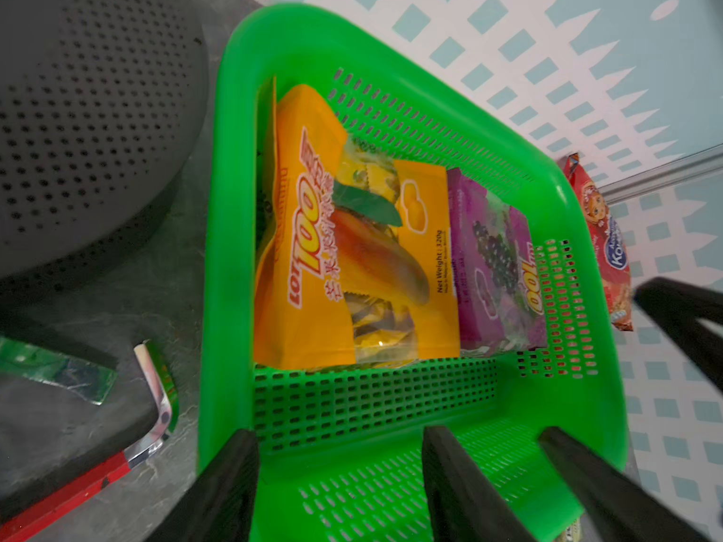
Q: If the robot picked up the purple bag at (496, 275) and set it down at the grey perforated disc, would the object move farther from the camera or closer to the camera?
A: closer
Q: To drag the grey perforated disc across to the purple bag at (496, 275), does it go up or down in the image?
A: down
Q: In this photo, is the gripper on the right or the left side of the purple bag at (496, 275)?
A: left
